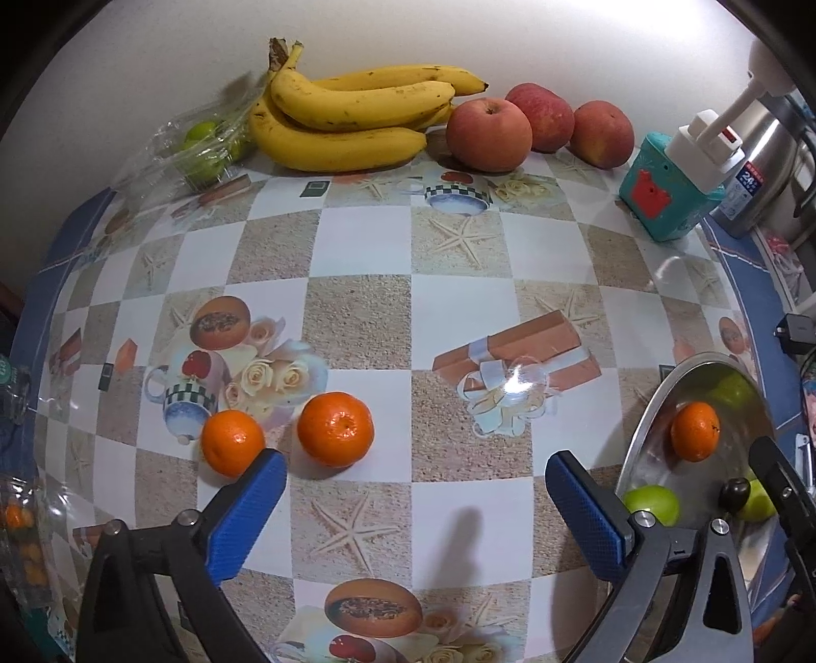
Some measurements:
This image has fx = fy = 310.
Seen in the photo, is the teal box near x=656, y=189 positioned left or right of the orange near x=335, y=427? right
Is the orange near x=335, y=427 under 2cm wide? nope
